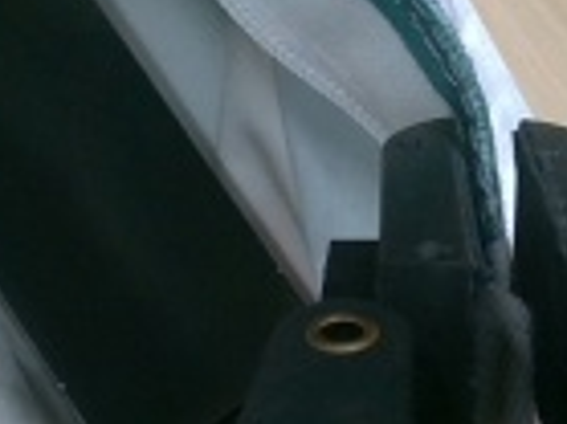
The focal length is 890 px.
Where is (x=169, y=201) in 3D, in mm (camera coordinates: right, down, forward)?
(-22, -2, 185)

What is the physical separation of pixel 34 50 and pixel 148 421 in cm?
7.8

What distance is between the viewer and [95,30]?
0.193 m

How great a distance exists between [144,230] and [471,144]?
95 millimetres

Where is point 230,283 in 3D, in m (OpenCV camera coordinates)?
(-0.010, 0.014, 0.183)

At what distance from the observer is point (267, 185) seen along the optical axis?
23.8 cm

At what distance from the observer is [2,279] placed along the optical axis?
175mm

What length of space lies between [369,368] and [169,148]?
5.03 inches

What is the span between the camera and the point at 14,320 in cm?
17.5

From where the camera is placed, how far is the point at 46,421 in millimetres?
213

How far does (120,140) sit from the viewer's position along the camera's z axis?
187 millimetres

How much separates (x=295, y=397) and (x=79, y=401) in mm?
114

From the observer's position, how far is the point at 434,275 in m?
0.076

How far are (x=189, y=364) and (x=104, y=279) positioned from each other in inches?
0.92

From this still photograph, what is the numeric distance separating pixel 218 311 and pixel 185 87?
0.303 ft

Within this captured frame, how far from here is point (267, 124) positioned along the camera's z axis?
242 mm

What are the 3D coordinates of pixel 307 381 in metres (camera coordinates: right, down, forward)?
(0.002, 0.012, 0.066)

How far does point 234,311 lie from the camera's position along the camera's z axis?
18.2 cm
